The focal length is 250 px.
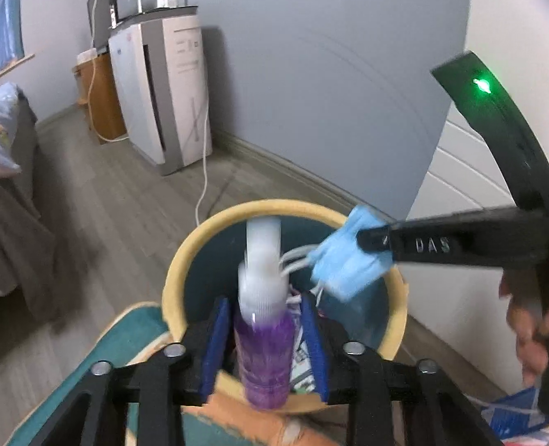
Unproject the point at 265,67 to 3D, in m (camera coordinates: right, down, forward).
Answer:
(-0.023, -0.457, 0.639)

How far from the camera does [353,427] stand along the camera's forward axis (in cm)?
4.3

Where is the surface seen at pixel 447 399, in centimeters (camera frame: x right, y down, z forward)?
(5.0, 4.9, 4.6)

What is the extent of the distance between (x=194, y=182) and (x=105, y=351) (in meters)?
0.693

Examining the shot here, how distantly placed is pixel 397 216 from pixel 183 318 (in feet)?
1.858

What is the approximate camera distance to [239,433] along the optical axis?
0.527ft

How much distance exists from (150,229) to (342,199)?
550 mm

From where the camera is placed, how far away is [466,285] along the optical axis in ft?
1.145

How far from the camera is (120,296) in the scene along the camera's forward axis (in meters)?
0.500

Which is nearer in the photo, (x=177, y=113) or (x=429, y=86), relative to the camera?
(x=429, y=86)

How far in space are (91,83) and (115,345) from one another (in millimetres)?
1311

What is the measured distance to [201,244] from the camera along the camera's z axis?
0.285 m

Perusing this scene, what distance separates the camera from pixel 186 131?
2.700 ft

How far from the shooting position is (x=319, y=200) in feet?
2.464

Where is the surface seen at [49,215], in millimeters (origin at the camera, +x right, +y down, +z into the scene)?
(-879, -49, 701)

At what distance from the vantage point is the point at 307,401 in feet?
0.533

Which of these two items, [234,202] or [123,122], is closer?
[234,202]

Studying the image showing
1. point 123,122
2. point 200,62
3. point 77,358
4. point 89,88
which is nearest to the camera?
point 77,358

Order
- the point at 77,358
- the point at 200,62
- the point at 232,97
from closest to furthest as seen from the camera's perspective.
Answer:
1. the point at 77,358
2. the point at 200,62
3. the point at 232,97

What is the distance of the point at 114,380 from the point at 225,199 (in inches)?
28.51

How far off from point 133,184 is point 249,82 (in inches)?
21.46

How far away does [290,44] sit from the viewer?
540 millimetres
